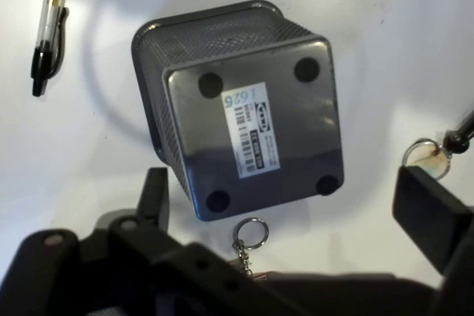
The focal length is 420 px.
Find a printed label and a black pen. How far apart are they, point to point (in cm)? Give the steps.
Printed label: pixel (246, 104), depth ~ 16.7 cm
Black pen: pixel (50, 38), depth ~ 24.7 cm
Offset across the image ~ 11.6 cm
Depth offset = 24.7 - 16.7 = 8.0 cm
Total distance = sqrt(offset across the image**2 + depth offset**2) = sqrt(11.6**2 + 8.0**2) = 14.1 cm
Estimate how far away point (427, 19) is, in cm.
28.2
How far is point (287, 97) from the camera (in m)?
0.169
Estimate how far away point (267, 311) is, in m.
0.075
